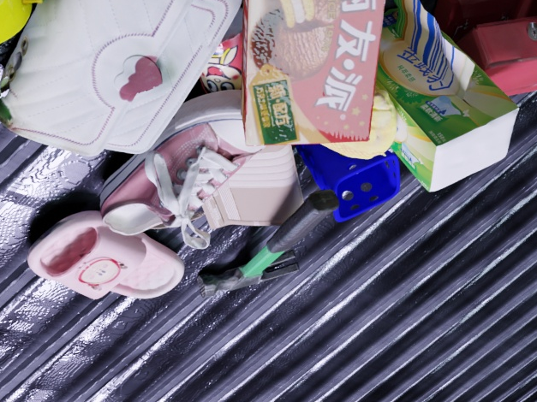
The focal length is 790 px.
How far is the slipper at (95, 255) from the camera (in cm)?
90.3
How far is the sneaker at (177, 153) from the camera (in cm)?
77.9
